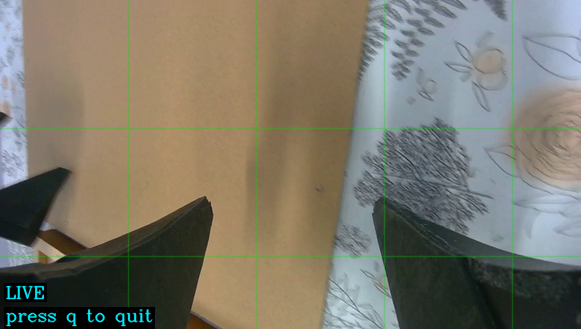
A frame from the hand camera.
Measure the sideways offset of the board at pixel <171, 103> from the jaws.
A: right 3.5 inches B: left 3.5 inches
B
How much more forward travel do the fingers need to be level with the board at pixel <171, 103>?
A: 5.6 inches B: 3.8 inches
B
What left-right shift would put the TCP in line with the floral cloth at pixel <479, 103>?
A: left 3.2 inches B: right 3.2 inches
B
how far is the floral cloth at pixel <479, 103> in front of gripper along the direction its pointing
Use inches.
0.8 inches
